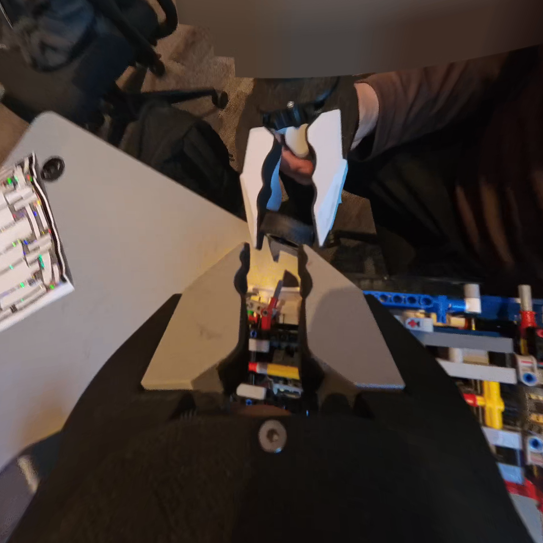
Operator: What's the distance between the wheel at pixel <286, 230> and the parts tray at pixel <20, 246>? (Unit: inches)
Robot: ~13 inches
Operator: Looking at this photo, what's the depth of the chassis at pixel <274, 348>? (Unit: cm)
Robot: ~19 centimetres
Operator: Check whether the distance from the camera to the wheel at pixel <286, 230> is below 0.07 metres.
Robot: no
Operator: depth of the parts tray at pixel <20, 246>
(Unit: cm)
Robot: ~29 centimetres
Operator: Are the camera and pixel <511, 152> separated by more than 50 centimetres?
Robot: no
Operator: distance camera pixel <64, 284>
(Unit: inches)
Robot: ~11 inches
